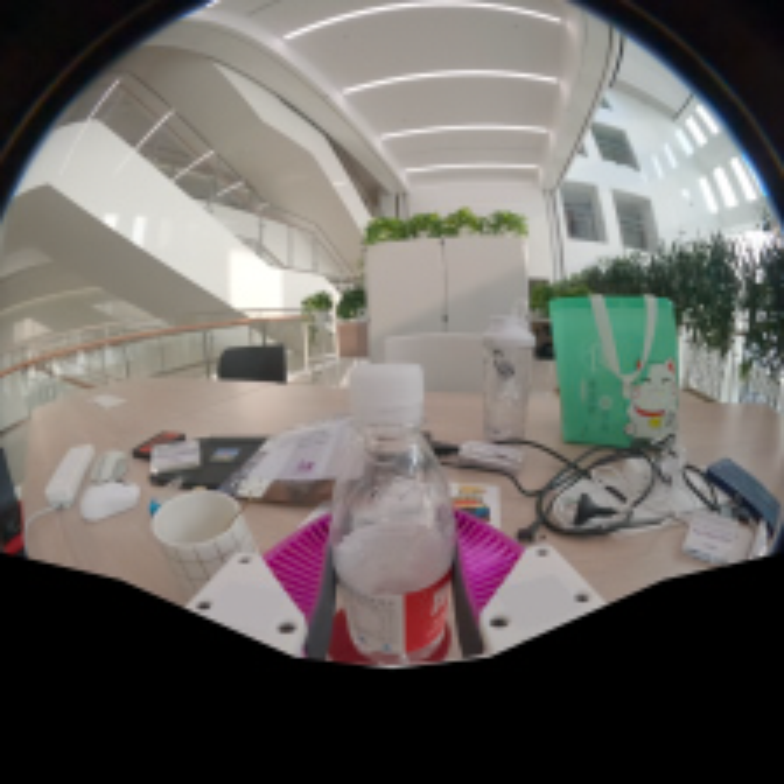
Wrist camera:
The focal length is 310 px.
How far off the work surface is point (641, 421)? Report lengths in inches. 2.4 inches
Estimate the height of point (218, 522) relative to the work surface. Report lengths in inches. 1.8 inches
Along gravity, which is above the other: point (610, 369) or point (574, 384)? Point (610, 369)
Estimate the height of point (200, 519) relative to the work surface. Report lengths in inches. 2.0 inches
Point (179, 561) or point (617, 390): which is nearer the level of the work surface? Point (179, 561)
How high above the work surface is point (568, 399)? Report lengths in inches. 3.1 inches
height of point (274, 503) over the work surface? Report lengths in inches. 0.0 inches
